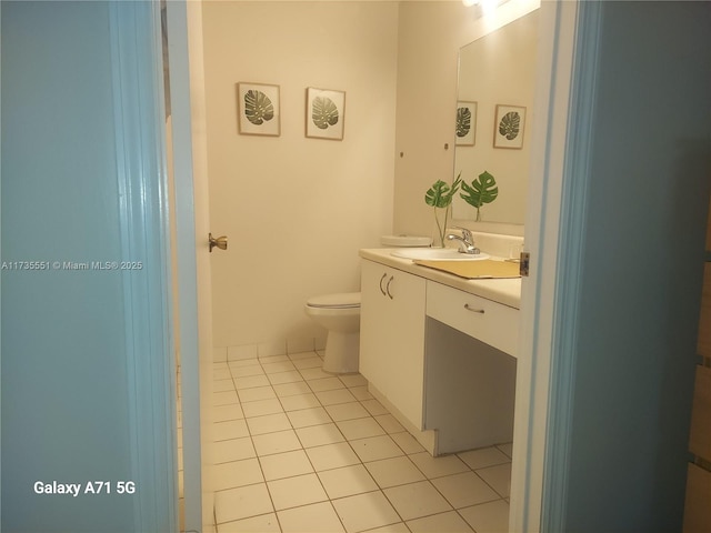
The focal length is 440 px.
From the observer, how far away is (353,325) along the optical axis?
260cm

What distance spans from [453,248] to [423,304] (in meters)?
0.76

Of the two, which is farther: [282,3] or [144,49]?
[282,3]

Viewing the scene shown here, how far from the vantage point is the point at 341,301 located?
2.60 metres

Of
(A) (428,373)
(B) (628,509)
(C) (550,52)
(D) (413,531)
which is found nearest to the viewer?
(C) (550,52)

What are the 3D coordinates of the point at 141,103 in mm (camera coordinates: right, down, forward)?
(-345, -262, 709)

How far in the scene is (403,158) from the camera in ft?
9.67

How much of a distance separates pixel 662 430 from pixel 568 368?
0.35 m

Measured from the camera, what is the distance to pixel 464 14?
89.9 inches

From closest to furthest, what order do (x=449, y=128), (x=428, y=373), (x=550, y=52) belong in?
1. (x=550, y=52)
2. (x=428, y=373)
3. (x=449, y=128)

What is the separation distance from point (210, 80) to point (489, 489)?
8.46ft

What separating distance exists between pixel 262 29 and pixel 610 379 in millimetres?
2673

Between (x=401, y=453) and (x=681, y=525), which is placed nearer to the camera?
(x=681, y=525)

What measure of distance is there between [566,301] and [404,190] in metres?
2.11

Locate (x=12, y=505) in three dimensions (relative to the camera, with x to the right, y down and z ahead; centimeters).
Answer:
(-58, 41, 75)

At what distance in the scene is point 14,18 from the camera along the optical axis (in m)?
0.66

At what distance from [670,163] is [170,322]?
1106mm

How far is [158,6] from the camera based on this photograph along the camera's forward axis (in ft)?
2.38

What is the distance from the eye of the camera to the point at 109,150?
0.71 meters

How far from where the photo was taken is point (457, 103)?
92.5 inches

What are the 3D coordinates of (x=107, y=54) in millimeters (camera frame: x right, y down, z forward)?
(-390, -333, 691)

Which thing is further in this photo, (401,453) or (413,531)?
(401,453)

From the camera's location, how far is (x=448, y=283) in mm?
1505
